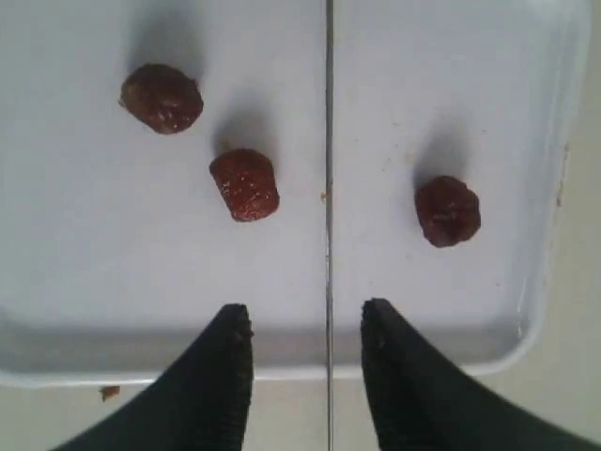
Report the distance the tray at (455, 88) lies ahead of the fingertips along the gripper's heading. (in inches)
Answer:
About 4.5 inches along the axis.
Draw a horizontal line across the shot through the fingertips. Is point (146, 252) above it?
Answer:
Yes.
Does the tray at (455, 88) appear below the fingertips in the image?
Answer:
No.
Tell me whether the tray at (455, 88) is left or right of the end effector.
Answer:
From what I can see, right.
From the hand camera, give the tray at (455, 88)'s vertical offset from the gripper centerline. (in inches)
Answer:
Moving 2.0 inches up aligns it.
